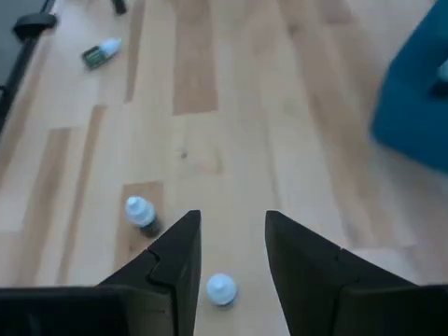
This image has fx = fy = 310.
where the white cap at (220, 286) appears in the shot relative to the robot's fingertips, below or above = below
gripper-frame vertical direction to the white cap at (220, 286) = down
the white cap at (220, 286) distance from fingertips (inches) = 3.1
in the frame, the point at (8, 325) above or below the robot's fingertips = below
